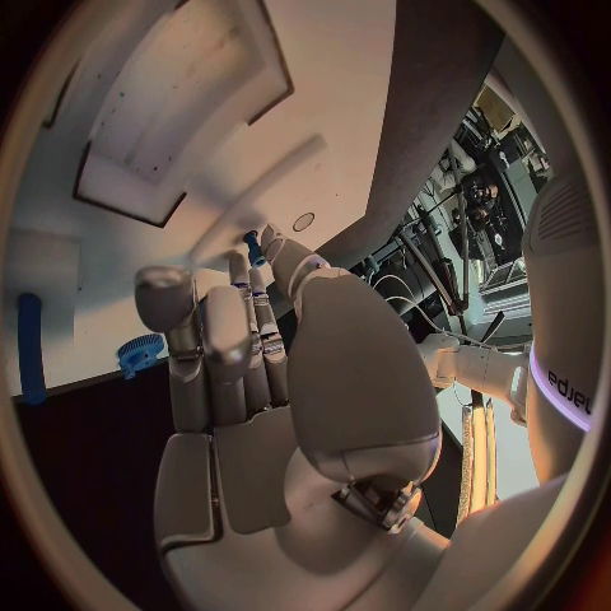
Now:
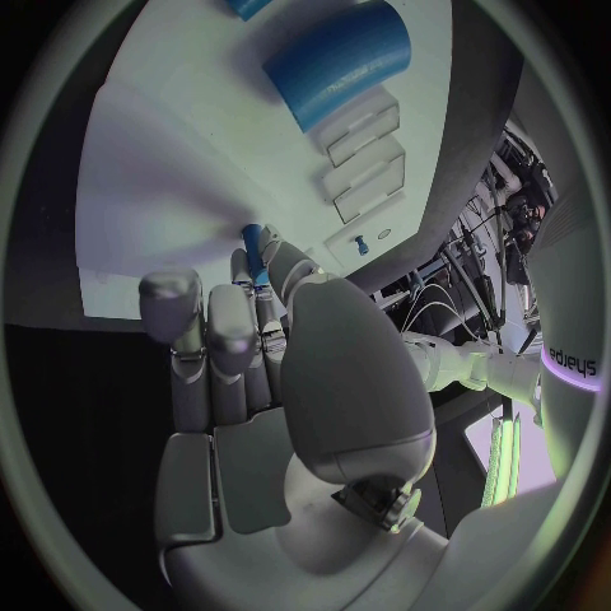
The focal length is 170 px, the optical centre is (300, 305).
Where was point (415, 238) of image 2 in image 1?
[362, 224]
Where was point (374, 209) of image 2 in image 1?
[265, 178]
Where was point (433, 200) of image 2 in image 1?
[387, 165]
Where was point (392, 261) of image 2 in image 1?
[336, 254]
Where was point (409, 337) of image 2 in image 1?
hidden
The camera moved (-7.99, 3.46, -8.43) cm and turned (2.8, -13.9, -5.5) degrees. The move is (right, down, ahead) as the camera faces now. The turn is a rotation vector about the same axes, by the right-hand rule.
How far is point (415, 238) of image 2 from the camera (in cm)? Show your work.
Match in image 1: (362, 224)
Lens distortion: too large to triangulate
Estimated depth ≈ 32.2 cm
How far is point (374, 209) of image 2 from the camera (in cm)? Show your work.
Match in image 1: (265, 178)
Lens distortion: too large to triangulate
Estimated depth ≈ 17.6 cm
